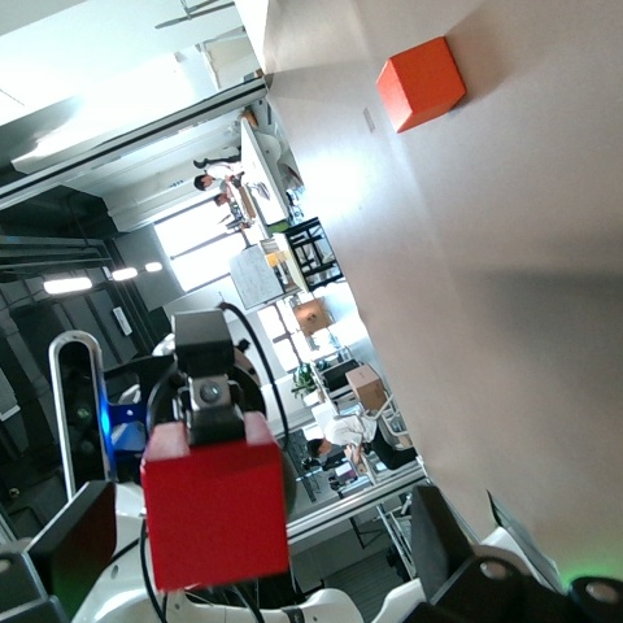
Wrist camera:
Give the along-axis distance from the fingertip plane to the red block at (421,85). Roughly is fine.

26 cm

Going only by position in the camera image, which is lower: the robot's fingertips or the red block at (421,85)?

the robot's fingertips

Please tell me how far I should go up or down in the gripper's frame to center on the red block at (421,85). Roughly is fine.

up by 21 cm

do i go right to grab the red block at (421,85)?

yes

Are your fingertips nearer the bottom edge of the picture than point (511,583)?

no

